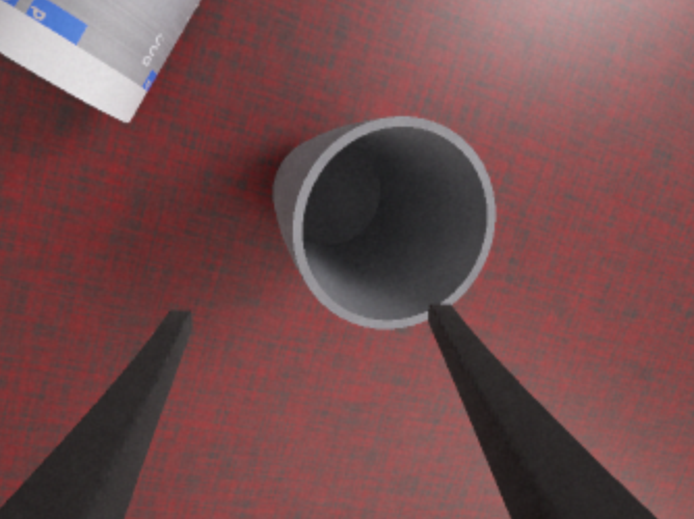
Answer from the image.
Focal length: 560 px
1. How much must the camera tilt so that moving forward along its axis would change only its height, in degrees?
23 degrees
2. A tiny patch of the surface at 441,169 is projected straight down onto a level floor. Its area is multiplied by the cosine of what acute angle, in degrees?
85 degrees
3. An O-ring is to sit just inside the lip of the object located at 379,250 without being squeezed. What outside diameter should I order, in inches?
2.8 inches
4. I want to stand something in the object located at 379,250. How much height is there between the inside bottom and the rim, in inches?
3.4 inches
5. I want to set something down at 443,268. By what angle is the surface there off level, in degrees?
86 degrees
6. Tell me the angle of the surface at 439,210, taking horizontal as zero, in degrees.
84 degrees
